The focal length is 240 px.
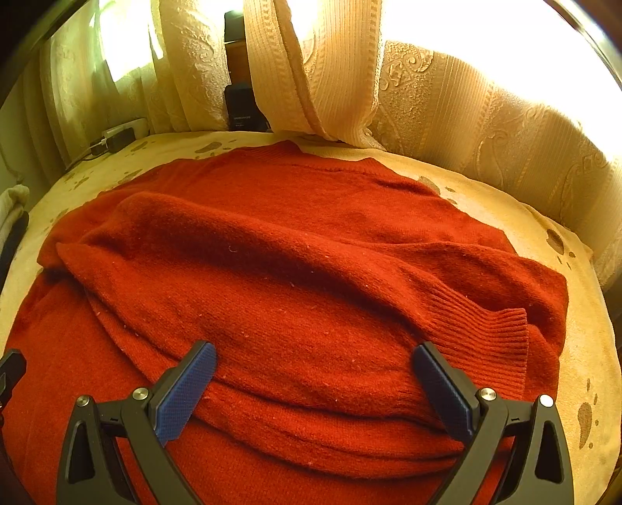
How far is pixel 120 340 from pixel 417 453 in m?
0.163

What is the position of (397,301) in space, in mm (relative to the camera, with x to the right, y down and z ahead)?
(41, 14, 113)

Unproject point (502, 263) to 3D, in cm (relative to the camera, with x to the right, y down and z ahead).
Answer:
(12.2, -0.6, 12.1)

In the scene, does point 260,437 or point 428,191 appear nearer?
point 260,437

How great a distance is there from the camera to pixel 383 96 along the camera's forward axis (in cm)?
24.7

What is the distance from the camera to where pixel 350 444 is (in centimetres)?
7.9

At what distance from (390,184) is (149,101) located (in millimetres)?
486

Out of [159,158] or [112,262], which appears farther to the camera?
[159,158]

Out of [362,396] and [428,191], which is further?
[428,191]

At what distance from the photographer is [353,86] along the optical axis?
182 millimetres

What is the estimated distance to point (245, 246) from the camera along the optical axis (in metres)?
0.123

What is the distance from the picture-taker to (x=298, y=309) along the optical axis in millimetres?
115

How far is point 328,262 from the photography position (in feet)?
0.391

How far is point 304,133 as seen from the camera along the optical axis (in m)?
0.266

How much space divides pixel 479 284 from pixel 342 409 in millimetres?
108

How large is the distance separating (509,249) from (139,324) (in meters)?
0.268

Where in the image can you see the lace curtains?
(186,66)

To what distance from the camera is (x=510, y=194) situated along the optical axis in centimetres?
25.3
